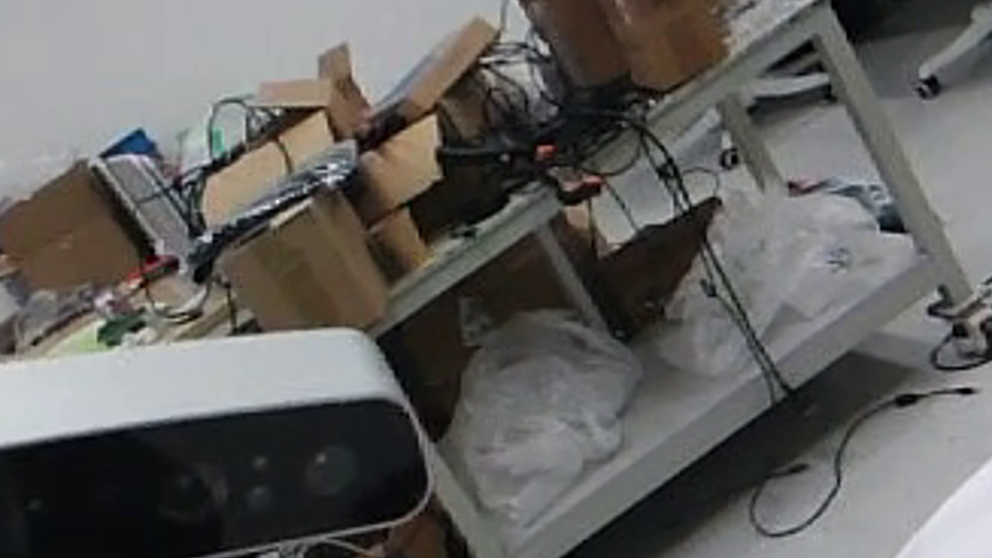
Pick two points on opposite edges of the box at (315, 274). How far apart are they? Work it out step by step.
Physical span: about 21.0 cm
Edge pixels: (254, 312), (368, 243)
Span in the image = sqrt((368 - 254)^2 + (312 - 243)^2) = 133 px
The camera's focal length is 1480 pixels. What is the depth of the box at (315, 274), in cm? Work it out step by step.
Distance = focal length * physical span / span in the image = 1480 * 21.0 / 133 = 233.7 cm
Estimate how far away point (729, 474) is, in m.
2.66
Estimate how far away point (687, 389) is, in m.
2.61
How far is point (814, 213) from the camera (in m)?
2.77
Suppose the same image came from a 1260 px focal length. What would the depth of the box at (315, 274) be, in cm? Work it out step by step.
Distance = focal length * physical span / span in the image = 1260 * 21.0 / 133 = 198.9 cm
